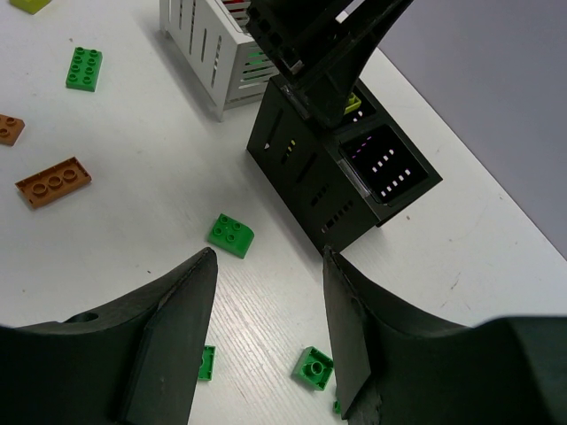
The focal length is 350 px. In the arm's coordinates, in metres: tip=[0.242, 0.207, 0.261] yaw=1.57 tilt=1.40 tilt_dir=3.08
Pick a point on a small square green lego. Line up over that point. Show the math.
Small square green lego: pixel (314, 367)
Where the gripper would land: (206, 343)
Offset right in the image ≈ 0.112 m
Offset up in the image ≈ -0.022 m
Image right, in the arm's axes = (cos(yaw), sin(yaw)) = (cos(1.57), sin(1.57)) = (0.001, 1.000)
Image up, in the arm's axes = (-sin(yaw), cos(yaw)) = (-1.000, 0.001)
Move = offset right × image right + offset up × image up = 0.112 × (0.001, 1.000) + (-0.022) × (-1.000, 0.001) = (0.022, 0.112) m
Target = tip + move = (0.242, 0.207) + (0.022, 0.112) = (0.264, 0.319) m
Distance to move = √(0.022² + 0.112²) = 0.114 m
Lined up to begin with (within 0.02 m)? 0.114 ≥ 0.02, so no
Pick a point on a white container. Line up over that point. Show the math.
White container: pixel (233, 70)
Where the gripper would land: (206, 343)
Offset right in the image ≈ -0.012 m (measured in the arm's xy plane; from this camera angle, the point appears right of the landing spot)
Offset up in the image ≈ 0.287 m
Image right, in the arm's axes = (cos(yaw), sin(yaw)) = (cos(1.57), sin(1.57)) = (0.001, 1.000)
Image up, in the arm's axes = (-sin(yaw), cos(yaw)) = (-1.000, 0.001)
Move = offset right × image right + offset up × image up = -0.012 × (0.001, 1.000) + 0.287 × (-1.000, 0.001) = (-0.287, -0.012) m
Target = tip + move = (0.242, 0.207) + (-0.287, -0.012) = (-0.045, 0.195) m
Distance to move = √((-0.287)² + (-0.012)²) = 0.287 m
Lined up to begin with (within 0.02 m)? 0.287 ≥ 0.02, so no
